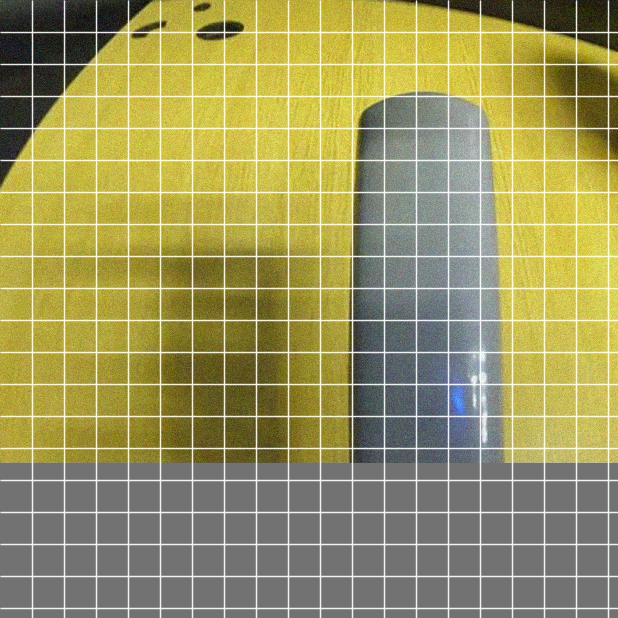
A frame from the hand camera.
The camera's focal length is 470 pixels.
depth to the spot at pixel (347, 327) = 28.8cm
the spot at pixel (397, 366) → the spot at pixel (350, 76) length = 41.7cm
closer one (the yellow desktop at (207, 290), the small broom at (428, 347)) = The small broom
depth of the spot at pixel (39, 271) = 31.8cm
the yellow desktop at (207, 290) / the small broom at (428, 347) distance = 22.7cm
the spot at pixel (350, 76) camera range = 45.5cm
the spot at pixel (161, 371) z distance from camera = 27.1cm
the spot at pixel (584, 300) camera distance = 30.1cm
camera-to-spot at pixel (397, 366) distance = 10.1cm
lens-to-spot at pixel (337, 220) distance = 34.0cm
